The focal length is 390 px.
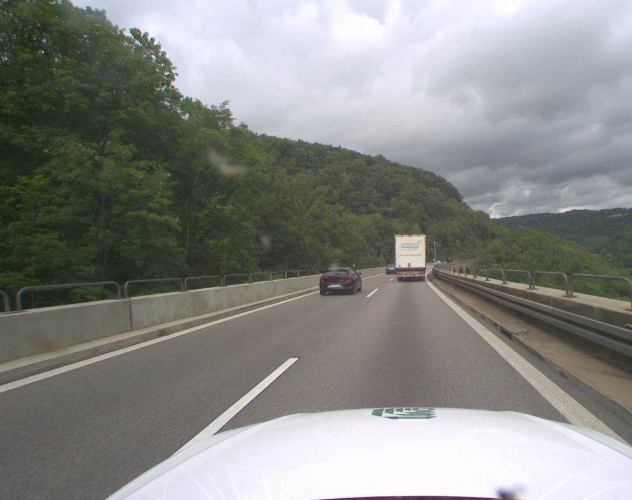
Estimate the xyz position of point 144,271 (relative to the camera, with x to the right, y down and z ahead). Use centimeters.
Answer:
(-902, 123, 2371)

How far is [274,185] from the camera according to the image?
50.8 meters

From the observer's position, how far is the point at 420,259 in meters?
30.4

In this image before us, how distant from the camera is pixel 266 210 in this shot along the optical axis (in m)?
44.3

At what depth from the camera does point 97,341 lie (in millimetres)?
8424

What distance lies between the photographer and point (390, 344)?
6.97 metres

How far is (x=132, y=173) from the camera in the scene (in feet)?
67.2

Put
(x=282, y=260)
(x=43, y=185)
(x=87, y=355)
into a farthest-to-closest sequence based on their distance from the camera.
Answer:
(x=282, y=260) → (x=43, y=185) → (x=87, y=355)

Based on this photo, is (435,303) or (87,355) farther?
(435,303)

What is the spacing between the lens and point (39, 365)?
267 inches

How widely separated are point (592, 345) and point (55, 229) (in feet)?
84.2

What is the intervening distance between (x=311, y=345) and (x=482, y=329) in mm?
3689

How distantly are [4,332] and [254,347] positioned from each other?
362 cm

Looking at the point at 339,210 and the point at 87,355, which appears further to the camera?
the point at 339,210

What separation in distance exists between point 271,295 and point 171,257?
31.8 ft

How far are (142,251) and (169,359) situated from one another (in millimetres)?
15615

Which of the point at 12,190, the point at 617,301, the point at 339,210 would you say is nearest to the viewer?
the point at 617,301

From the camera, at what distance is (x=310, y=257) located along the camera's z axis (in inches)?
1684

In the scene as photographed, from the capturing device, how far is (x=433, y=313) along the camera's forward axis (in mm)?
10844

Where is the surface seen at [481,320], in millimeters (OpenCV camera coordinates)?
(4229, 1785, 9175)

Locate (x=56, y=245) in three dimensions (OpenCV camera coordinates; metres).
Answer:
(-11.05, -0.14, 19.93)

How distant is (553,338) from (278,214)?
4838cm

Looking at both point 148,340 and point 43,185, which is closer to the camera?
point 148,340
